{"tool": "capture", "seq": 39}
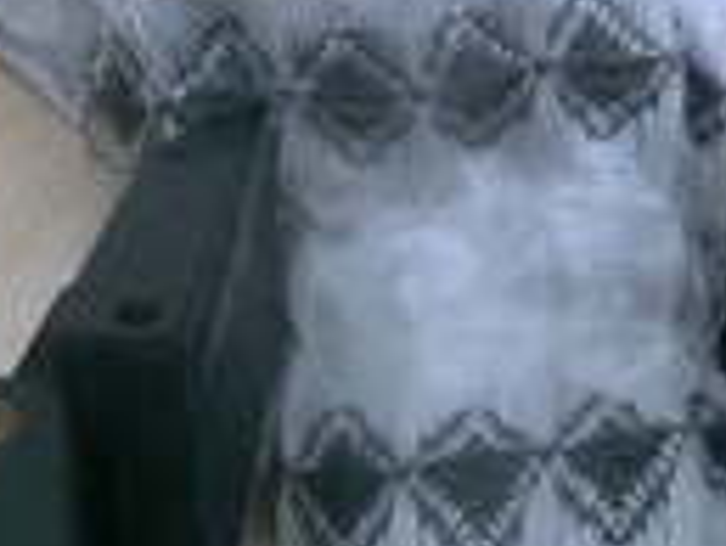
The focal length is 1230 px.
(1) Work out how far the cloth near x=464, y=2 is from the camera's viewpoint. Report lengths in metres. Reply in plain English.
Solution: Looks like 0.086 metres.
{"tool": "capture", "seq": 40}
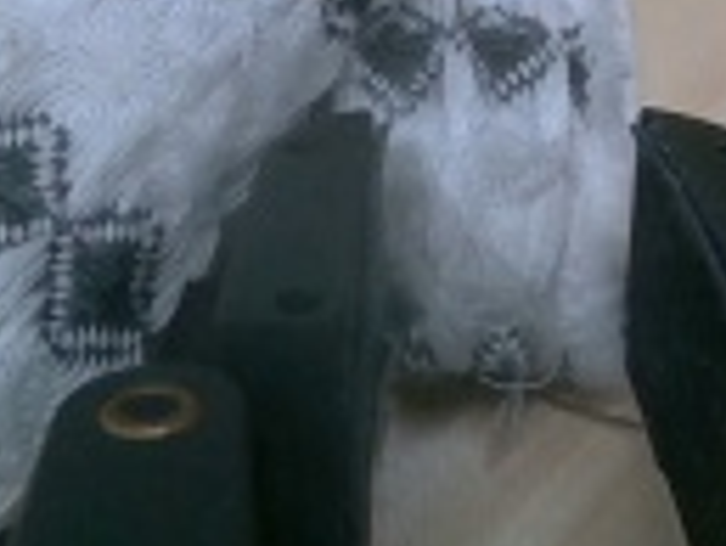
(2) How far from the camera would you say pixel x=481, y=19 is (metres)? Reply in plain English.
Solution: Estimated at 0.109 metres.
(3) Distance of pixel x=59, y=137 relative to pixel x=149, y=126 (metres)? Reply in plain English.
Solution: Best guess: 0.006 metres.
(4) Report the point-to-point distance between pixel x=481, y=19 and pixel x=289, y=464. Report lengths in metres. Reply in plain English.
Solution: My estimate is 0.052 metres.
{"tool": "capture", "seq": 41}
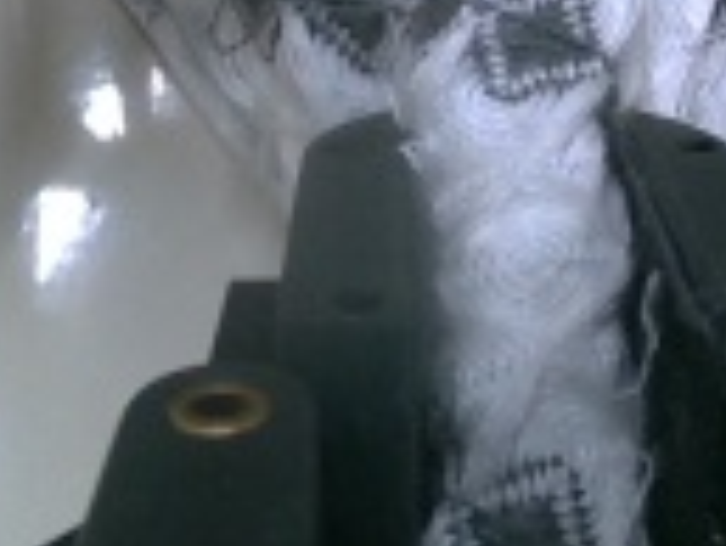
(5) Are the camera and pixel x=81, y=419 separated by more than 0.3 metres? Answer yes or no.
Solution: No.
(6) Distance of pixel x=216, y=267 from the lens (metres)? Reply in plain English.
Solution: Somewhere near 0.125 metres.
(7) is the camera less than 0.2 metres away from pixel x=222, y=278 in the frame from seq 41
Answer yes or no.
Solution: Yes.
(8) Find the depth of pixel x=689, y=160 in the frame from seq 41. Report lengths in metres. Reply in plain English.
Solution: 0.090 metres or so.
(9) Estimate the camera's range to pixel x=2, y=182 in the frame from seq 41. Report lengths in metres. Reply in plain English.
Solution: Pixel x=2, y=182 in the frame from seq 41 sits about 0.124 metres away.
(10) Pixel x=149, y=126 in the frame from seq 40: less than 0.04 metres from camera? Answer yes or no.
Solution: No.
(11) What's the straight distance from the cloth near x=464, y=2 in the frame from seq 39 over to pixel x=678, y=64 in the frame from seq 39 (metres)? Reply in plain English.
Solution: Just about 0.016 metres.
